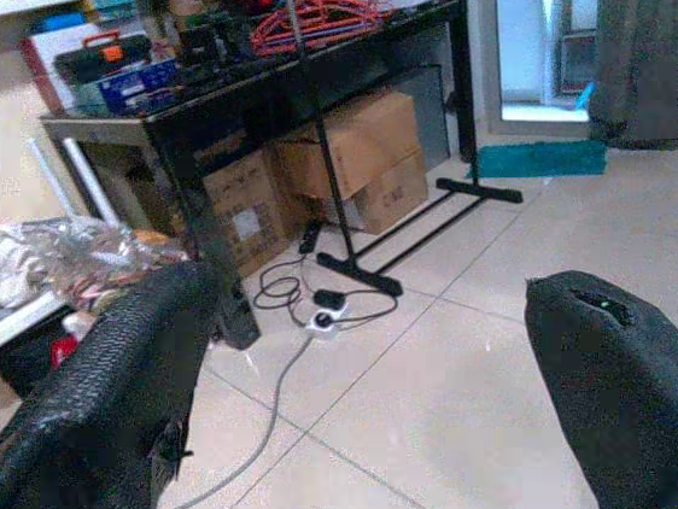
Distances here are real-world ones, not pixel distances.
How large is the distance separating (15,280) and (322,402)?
0.86 meters

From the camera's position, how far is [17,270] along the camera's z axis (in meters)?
1.26

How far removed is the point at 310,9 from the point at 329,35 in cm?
8.2

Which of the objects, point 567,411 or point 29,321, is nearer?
point 567,411

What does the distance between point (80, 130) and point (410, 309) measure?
0.98 metres

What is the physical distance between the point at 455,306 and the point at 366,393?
350 millimetres

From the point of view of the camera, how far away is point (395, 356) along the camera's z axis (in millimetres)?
1198

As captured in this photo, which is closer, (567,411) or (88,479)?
(88,479)

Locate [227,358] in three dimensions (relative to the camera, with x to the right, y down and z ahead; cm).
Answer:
(-30.0, 28.3, 132.2)

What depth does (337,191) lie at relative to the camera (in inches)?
53.31

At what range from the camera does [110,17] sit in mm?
1361

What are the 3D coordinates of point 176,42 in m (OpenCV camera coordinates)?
(-0.490, -0.641, 1.474)

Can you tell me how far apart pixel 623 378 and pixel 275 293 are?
1464mm

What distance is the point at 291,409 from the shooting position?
1129 millimetres

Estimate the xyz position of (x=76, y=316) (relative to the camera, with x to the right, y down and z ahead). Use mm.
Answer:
(-655, 156, 1214)

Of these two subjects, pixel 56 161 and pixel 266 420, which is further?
pixel 56 161

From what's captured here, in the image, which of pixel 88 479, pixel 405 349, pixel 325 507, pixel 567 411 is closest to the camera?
pixel 88 479

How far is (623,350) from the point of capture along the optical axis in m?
0.07

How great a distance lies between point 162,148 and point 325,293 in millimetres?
560

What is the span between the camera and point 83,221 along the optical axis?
4.276ft

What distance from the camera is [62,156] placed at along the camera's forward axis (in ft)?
4.68

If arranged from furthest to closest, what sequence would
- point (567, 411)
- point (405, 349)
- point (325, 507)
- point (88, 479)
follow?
point (405, 349) → point (325, 507) → point (567, 411) → point (88, 479)

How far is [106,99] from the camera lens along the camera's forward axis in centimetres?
125.6
